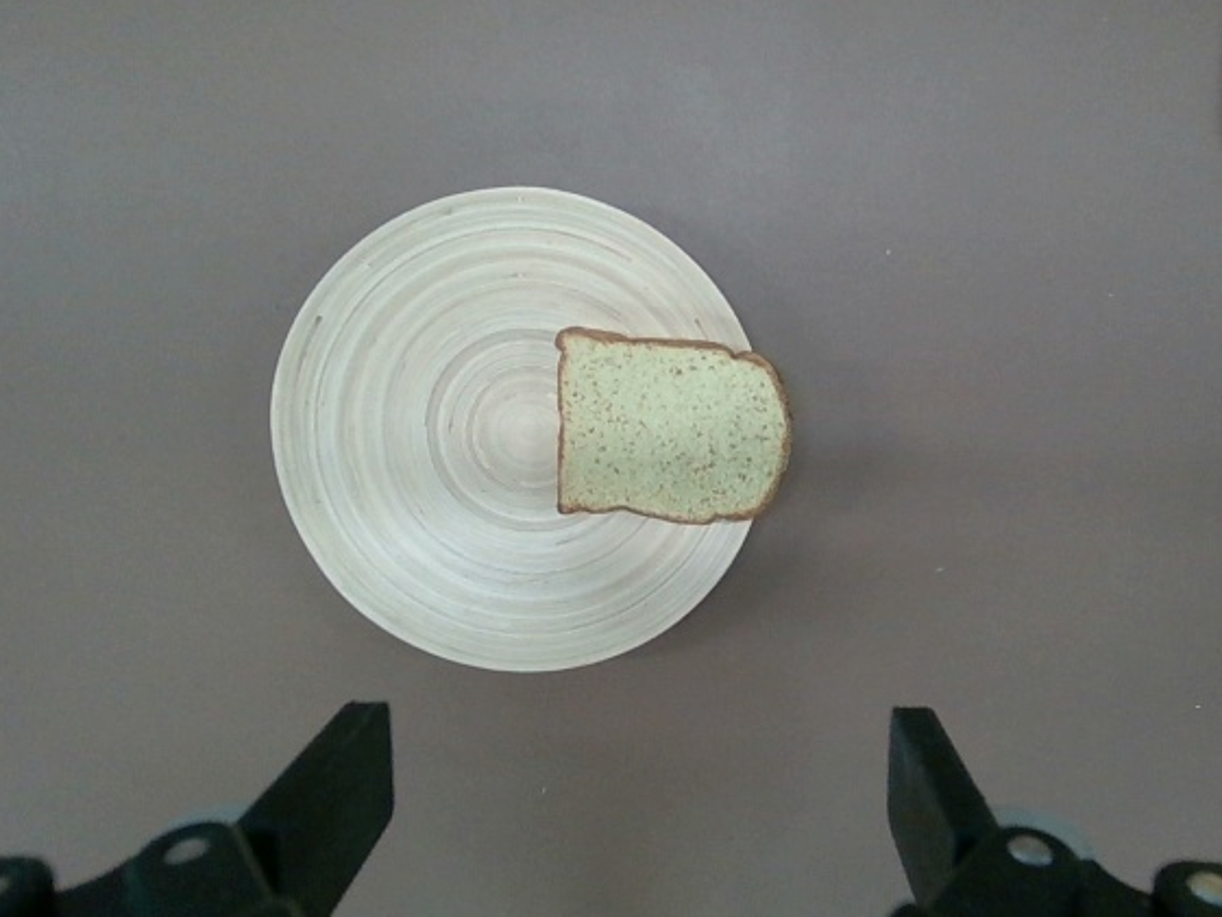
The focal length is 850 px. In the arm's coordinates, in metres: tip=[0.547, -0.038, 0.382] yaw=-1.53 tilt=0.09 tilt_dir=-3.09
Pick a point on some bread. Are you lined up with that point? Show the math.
Bread: at (674, 425)
Where the gripper would land: (679, 407)
Gap right in the image ≈ -0.003 m
Gap up in the image ≈ -0.011 m
Image right, in the arm's axes = (cos(yaw), sin(yaw)) = (cos(-1.53), sin(-1.53)) = (0.041, -0.999)
Image up, in the arm's axes = (-sin(yaw), cos(yaw)) = (0.999, 0.041)
Move = gap right × image right + gap up × image up = -0.003 × (0.041, -0.999) + (-0.011) × (0.999, 0.041) = (-0.011, 0.003) m
New position = tip + move = (0.547, -0.038) + (-0.011, 0.003) = (0.536, -0.035) m
Length of the move = √((-0.011)² + 0.003²) = 0.011 m
Lined up (within 0.02 m)? 0.011 < 0.02, so yes
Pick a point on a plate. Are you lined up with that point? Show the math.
Plate: at (412, 410)
Where the gripper would land: (679, 407)
Gap right in the image ≈ -0.169 m
Gap up in the image ≈ -0.005 m
Image right, in the arm's axes = (cos(yaw), sin(yaw)) = (cos(-1.53), sin(-1.53)) = (0.041, -0.999)
Image up, in the arm's axes = (-sin(yaw), cos(yaw)) = (0.999, 0.041)
Move = gap right × image right + gap up × image up = -0.169 × (0.041, -0.999) + (-0.005) × (0.999, 0.041) = (-0.012, 0.169) m
New position = tip + move = (0.547, -0.038) + (-0.012, 0.169) = (0.535, 0.131) m
Length of the move = √((-0.012)² + 0.169²) = 0.169 m
Lined up (within 0.02 m)? 0.169 ≥ 0.02, so no
